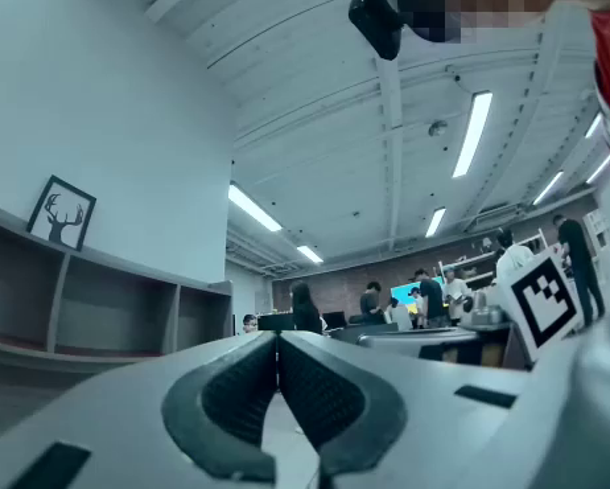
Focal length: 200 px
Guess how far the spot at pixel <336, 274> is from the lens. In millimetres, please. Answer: Approximately 5568 millimetres
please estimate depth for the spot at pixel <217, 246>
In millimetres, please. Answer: Approximately 909 millimetres
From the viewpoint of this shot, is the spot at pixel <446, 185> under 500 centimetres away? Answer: Yep
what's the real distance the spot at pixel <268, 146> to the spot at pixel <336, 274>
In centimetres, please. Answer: Approximately 421.9 centimetres
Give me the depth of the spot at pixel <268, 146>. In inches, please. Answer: Approximately 79.7 inches
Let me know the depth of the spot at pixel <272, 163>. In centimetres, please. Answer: Approximately 227.0 centimetres
